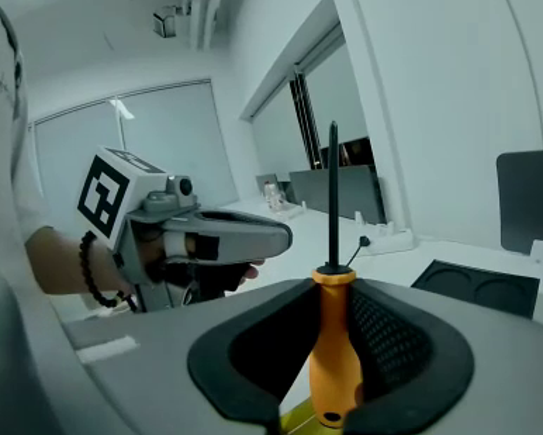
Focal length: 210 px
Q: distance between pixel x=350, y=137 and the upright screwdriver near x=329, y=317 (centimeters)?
116.9 cm
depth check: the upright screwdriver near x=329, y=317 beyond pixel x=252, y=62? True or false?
False
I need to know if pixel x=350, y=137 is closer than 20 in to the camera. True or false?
False
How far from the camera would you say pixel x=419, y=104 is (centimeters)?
47.3 cm
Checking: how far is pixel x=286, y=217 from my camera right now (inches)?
51.0 in
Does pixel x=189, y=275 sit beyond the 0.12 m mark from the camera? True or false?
True
